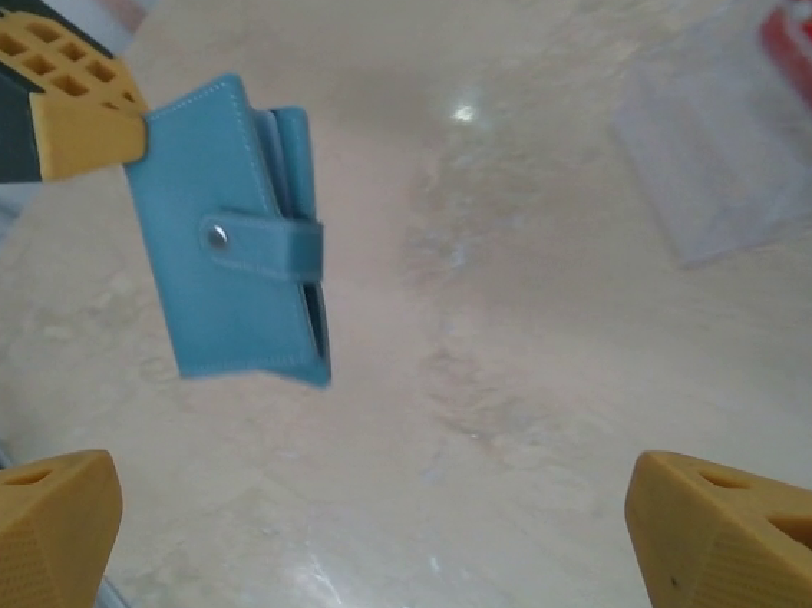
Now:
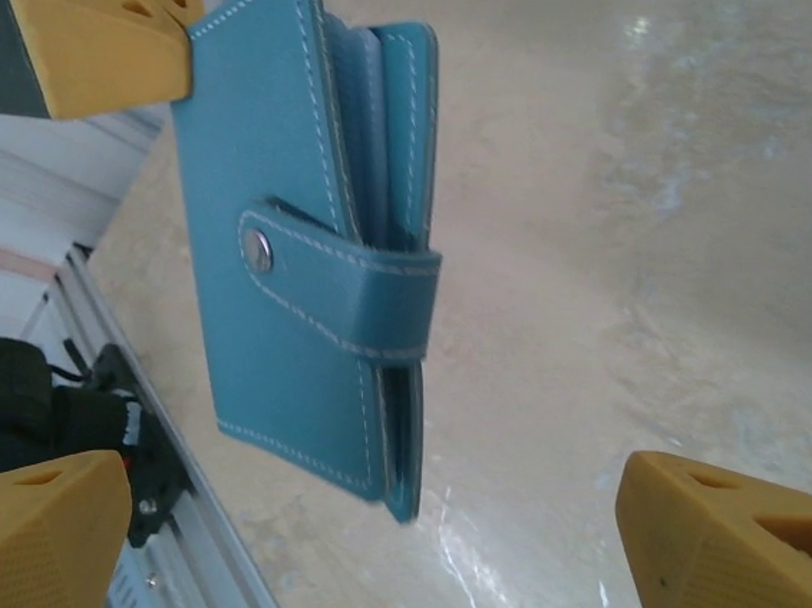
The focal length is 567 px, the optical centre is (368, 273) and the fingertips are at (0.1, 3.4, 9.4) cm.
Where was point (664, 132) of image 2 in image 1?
[452, 210]
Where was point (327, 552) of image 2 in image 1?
[209, 588]
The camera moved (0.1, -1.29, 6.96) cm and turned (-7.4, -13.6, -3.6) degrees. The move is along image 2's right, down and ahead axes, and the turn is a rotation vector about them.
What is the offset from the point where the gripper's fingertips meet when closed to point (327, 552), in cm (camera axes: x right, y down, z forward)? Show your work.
Match in image 1: (209, 588)
Lens distortion: small
With the camera's turn undone = (209, 588) rotated by (7.4, 13.6, 3.6) degrees = (337, 483)
Disparity in y = 483 - 552 = -69 px
Pixels from centre = 483 - 273 = 210 px
Depth = (focal length * move down - pixels from centre * move ahead) / disparity = (567 * (-1.29) - 210 * 6.96) / (-69) = (-731.43 - 1461.6) / (-69) = -2193.03 / (-69) = 31.8 cm
Right of the camera: about -2.3 cm
Down from the camera: about 15.8 cm
From the fingertips = (right, down, depth) - fingertips = (-2.3, 15.8, 31.8) - (0.1, 3.4, 9.4) = (-2.4, 12.4, 22.4) cm
Between the fingers? no
